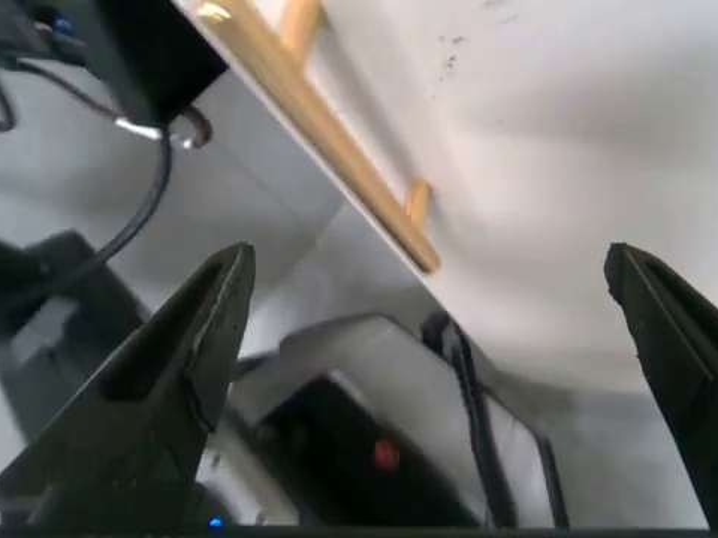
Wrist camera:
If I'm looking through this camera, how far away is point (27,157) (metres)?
Somewhere near 0.614 m.
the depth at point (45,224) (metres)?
0.675 m.
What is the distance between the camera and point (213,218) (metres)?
Somewhere near 0.815 m.
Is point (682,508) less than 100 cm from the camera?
yes
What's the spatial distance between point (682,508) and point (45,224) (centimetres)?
Estimated: 88.1 cm.
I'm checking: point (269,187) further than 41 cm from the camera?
yes
